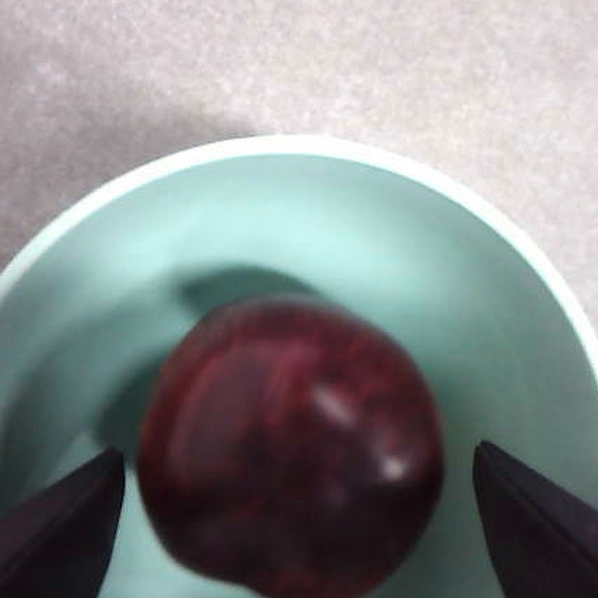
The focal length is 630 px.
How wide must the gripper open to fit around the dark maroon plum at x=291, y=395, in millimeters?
It's about 55 millimeters across.
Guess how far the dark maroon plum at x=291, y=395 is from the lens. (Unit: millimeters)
108 millimeters, roughly.
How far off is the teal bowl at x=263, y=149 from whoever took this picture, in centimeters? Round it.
Close to 11 centimeters.
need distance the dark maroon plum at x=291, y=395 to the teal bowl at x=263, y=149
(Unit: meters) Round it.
It comes to 0.04 meters.
